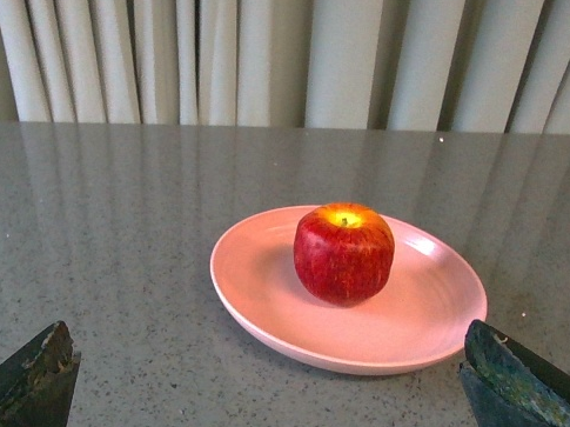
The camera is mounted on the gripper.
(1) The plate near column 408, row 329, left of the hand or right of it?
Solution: Right.
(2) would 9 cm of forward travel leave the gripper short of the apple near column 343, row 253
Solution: Yes.
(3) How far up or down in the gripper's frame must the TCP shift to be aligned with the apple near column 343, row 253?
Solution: 100 mm down.
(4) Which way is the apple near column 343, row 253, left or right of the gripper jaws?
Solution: Right.
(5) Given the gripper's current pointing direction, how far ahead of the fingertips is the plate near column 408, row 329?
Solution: 170 mm.
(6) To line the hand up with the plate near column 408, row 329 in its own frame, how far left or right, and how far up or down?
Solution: 124 mm right; 155 mm down.
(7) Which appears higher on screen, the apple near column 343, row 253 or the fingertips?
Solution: The apple near column 343, row 253.
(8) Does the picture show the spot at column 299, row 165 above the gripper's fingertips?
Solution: Yes.
